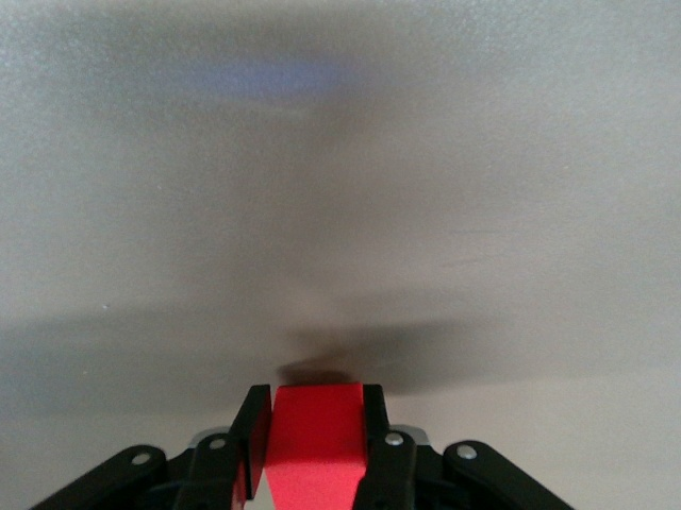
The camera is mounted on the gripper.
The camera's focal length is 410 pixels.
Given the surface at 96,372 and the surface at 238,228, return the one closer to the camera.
the surface at 238,228
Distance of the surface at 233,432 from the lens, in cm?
12.4cm
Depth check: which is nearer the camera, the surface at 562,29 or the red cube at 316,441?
the surface at 562,29
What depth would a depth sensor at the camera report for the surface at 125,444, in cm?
18.6cm
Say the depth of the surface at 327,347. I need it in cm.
15.8cm
